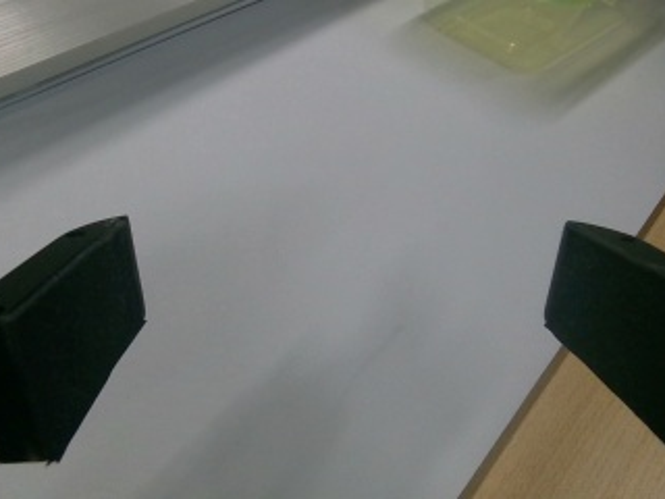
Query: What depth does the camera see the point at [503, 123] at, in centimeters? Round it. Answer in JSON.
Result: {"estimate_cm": 24}
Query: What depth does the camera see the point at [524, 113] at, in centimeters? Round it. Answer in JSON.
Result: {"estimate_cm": 24}
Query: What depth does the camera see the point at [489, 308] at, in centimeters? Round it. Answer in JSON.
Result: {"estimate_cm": 17}
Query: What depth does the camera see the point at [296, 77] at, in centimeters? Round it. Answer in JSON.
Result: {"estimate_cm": 24}
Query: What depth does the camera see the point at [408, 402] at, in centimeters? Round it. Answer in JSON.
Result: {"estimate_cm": 15}
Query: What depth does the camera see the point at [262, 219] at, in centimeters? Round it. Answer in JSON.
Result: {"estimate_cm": 18}
